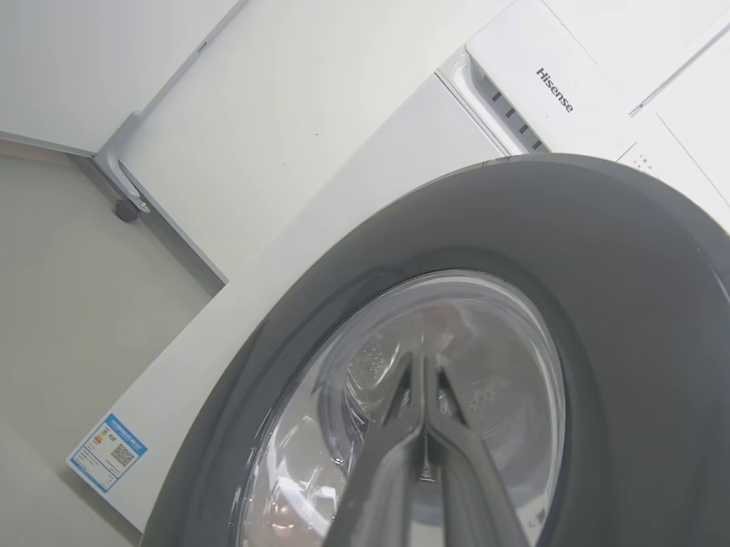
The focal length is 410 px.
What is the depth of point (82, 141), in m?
0.877
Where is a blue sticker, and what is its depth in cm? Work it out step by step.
Position in the image: (106, 452)
Edges: (89, 436), (126, 471)
Size in pixels = √((126 - 89)² + (471 - 436)²) = 51 px
True size ≈ 6.0 cm
Depth = focal length × true size / size in pixels = 410 × 6.0 / 51 = 48.2 cm
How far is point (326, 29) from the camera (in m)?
0.820
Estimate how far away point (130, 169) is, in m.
0.941
